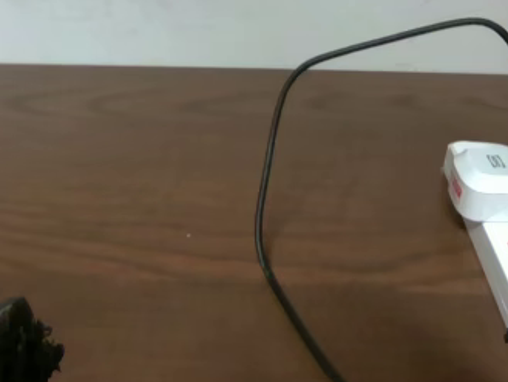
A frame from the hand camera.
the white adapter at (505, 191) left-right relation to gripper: right
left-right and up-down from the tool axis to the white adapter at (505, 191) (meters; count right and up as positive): [0.142, -0.079]
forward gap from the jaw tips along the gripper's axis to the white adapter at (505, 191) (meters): 0.209
